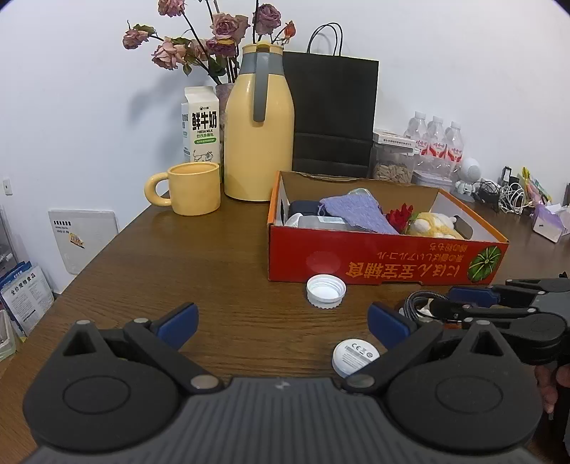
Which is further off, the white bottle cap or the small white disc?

white bottle cap

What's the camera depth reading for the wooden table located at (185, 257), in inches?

13

